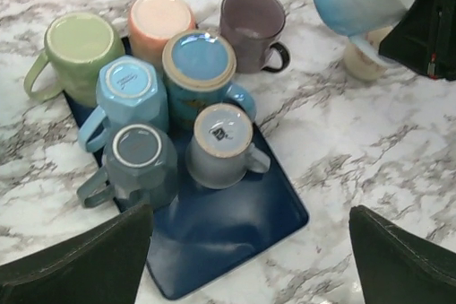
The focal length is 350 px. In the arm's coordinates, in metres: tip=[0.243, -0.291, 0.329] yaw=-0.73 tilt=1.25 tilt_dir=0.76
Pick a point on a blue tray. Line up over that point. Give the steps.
Blue tray: at (219, 247)
Going straight down, the gripper lands at: (200, 273)
Error right in the picture ≈ 0.021 m
Error up in the picture ≈ 0.031 m
Picture right, in the arm's axes = (cos(yaw), sin(yaw)) = (cos(-0.73), sin(-0.73)) = (0.745, -0.667)
Picture up, in the arm's axes = (-sin(yaw), cos(yaw)) = (0.667, 0.745)
Move = error right * picture right + error up * picture up = 0.021 * (0.745, -0.667) + 0.031 * (0.667, 0.745) = (0.036, 0.009) m
New position = tip + move = (0.243, -0.291) + (0.036, 0.009) = (0.279, -0.282) m
Distance to move = sqrt(0.036^2 + 0.009^2) = 0.037 m
Lined up to begin with (within 0.02 m)? 0.037 >= 0.02, so no
